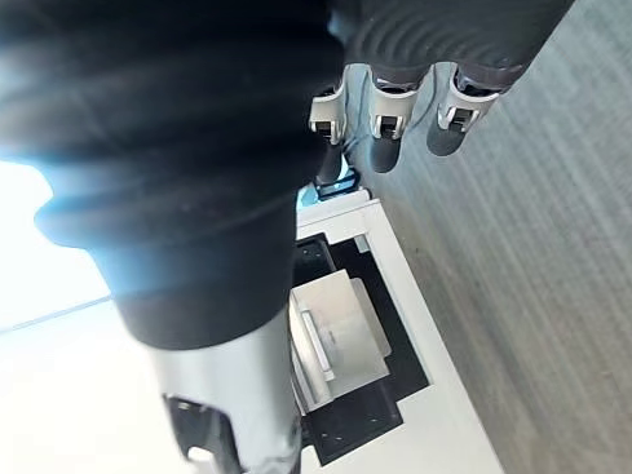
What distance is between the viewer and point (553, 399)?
1082mm

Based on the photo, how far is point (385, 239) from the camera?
4.969 ft

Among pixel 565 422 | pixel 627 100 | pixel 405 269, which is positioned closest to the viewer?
pixel 627 100

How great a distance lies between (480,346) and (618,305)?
48.2cm

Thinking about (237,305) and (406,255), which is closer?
(237,305)

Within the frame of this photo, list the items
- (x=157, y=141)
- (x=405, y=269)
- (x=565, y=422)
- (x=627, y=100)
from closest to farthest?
(x=157, y=141)
(x=627, y=100)
(x=565, y=422)
(x=405, y=269)

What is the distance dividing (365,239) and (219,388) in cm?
162.3

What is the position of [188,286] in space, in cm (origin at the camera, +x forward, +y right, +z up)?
(6.0, -2.0, -0.8)

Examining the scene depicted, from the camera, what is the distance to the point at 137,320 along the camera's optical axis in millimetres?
64

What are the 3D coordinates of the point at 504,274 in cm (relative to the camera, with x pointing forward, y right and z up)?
(106.9, 50.0, -10.1)

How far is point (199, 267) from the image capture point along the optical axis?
0.059 metres

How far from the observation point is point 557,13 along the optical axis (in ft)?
0.306

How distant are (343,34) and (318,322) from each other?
1130 mm

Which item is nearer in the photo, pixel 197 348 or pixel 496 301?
pixel 197 348

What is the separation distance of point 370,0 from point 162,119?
4.7 cm

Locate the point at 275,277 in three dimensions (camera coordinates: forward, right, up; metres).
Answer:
(0.067, -0.007, -0.007)

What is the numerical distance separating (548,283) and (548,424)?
46.3 centimetres

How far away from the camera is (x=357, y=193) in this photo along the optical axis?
158.0 centimetres

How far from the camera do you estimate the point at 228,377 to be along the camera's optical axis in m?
0.067

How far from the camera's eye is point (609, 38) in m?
0.686

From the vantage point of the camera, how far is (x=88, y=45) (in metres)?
0.044

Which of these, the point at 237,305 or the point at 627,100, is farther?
the point at 627,100
